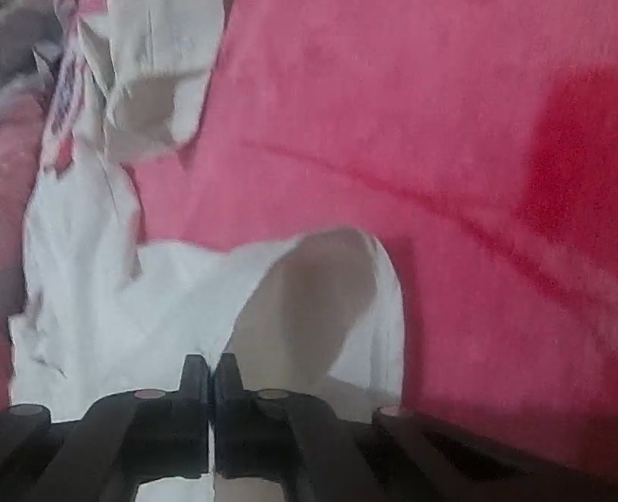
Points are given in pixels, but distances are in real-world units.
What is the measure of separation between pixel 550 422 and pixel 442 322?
0.042 m

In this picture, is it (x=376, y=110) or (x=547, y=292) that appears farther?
(x=376, y=110)

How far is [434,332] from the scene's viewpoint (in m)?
0.151

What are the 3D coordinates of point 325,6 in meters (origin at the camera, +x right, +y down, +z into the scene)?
(0.009, -0.098, 0.213)

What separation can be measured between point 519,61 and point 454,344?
0.077m

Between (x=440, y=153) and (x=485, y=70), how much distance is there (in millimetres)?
27

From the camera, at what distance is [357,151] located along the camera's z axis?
18.8 centimetres

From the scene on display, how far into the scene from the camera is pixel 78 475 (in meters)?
0.067

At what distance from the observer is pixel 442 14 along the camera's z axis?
0.537 feet

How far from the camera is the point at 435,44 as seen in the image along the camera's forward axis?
0.164m

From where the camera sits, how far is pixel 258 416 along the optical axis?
0.307 ft

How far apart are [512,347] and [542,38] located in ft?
0.261

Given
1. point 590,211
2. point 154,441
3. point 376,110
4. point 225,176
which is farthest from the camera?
point 225,176

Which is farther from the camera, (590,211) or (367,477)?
(590,211)

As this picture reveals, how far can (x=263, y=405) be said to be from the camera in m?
0.096

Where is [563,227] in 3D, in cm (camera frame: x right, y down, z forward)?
(6.1, -0.6, 12.6)

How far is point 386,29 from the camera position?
0.183 meters

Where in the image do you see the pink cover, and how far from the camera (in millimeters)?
(460, 72), 157 millimeters
